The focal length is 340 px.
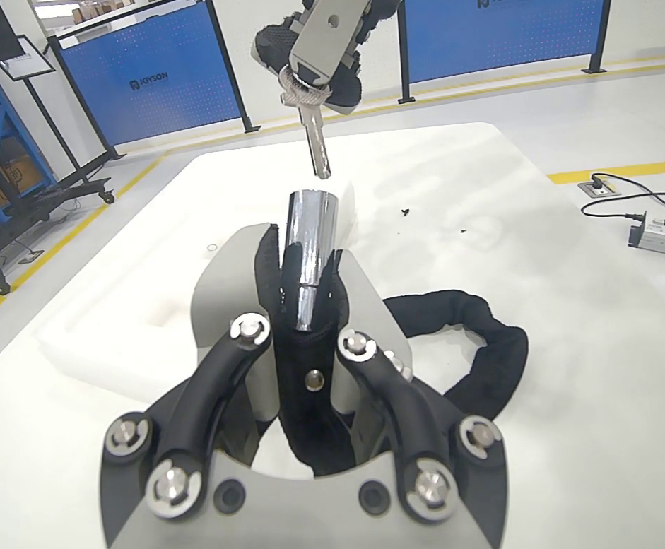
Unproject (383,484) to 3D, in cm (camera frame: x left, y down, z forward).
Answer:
(-0.9, 3.8, 6.3)

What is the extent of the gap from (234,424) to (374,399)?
0.112 feet

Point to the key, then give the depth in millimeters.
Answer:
(315, 141), 158 millimeters

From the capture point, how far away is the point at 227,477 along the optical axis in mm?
62

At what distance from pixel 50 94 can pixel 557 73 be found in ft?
14.40

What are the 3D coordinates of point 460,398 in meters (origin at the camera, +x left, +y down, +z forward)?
(-0.081, 0.078, 0.222)

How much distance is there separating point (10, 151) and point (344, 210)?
10.617 ft

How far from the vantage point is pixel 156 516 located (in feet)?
0.18

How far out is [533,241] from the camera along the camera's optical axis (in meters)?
0.35

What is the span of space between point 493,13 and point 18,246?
3.79 meters

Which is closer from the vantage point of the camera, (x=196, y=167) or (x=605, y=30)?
(x=196, y=167)

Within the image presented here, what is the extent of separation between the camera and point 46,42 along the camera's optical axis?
2574 mm

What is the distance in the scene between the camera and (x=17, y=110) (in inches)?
91.72

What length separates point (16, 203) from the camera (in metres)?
2.07

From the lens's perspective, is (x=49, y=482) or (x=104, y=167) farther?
(x=104, y=167)

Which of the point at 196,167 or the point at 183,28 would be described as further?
the point at 183,28

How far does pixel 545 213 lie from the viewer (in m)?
0.38

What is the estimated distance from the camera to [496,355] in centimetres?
23.6
